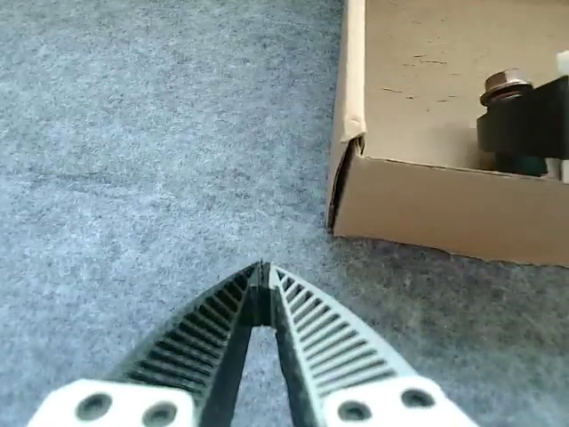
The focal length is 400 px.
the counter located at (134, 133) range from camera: 19.1 cm
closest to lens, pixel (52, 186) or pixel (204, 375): pixel (204, 375)
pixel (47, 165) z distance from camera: 18.4 cm
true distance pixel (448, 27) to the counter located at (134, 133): 17.6 cm
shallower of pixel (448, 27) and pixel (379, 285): pixel (379, 285)
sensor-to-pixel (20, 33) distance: 22.5 cm
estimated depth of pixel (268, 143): 18.7 cm
